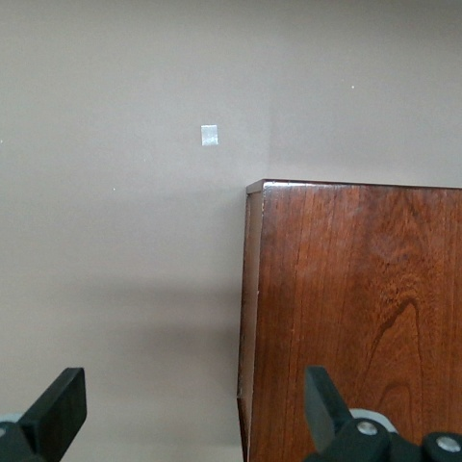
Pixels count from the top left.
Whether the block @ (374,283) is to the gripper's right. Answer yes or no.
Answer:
Yes.
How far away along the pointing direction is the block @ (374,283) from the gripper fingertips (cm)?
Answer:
21.2 cm.
